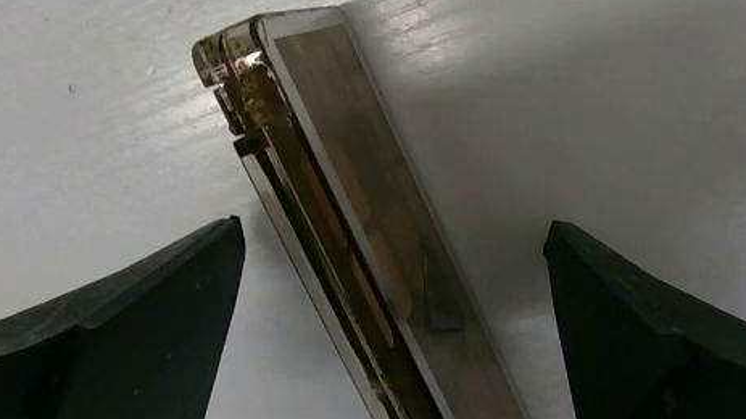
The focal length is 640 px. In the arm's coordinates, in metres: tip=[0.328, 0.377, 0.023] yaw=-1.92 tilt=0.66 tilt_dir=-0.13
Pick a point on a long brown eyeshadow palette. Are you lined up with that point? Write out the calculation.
Long brown eyeshadow palette: at (355, 181)
Going straight down, the gripper lands at: (392, 239)
Error right in the picture ≈ 0.001 m
Error up in the picture ≈ 0.023 m
Picture right, in the arm's axes = (cos(yaw), sin(yaw)) = (cos(-1.92), sin(-1.92)) = (-0.342, -0.940)
Picture up, in the arm's axes = (-sin(yaw), cos(yaw)) = (0.940, -0.342)
Move = error right × picture right + error up × picture up = 0.001 × (-0.342, -0.940) + 0.023 × (0.940, -0.342) = (0.021, -0.009) m
Goal = tip + move = (0.328, 0.377) + (0.021, -0.009) = (0.349, 0.368) m
Distance to move = √(0.021² + (-0.009)²) = 0.023 m
Lined up (within 0.02 m)? 0.023 ≥ 0.02, so no
